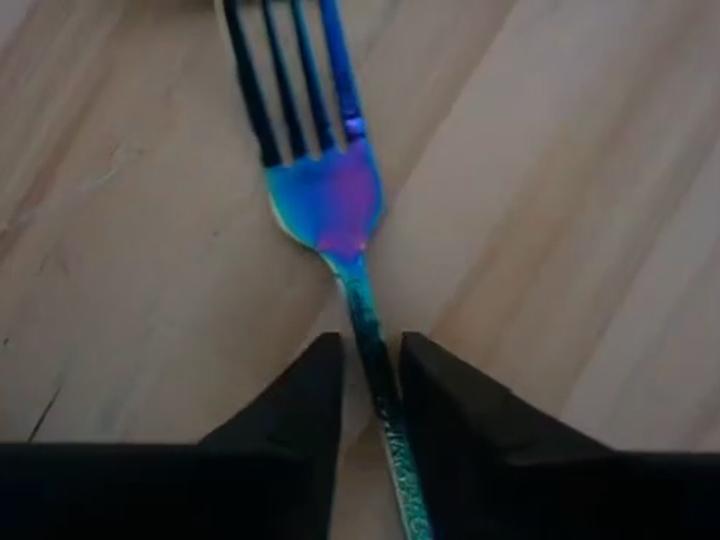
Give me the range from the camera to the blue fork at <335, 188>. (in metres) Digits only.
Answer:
0.092
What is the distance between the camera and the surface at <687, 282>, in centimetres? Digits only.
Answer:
10.7
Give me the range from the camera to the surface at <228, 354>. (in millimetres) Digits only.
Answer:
97
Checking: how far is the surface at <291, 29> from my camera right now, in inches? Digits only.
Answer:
3.8
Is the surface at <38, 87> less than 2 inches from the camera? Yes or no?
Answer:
no
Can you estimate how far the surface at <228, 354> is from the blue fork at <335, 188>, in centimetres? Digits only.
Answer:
3.9
